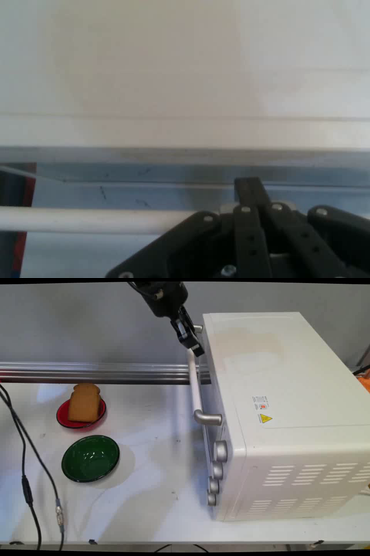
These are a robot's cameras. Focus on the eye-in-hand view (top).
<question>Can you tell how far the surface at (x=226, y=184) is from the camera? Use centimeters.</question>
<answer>The depth is 51.9 centimeters.</answer>
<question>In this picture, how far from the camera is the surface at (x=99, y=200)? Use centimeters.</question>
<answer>That's 52.0 centimeters.</answer>
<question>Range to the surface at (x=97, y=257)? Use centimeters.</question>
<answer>It's about 50.4 centimeters away.</answer>
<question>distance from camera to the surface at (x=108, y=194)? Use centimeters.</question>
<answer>That's 52.1 centimeters.</answer>
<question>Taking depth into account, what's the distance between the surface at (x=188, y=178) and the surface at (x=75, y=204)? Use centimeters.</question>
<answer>I get 17.2 centimeters.</answer>
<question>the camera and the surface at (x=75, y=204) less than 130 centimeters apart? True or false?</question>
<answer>True</answer>
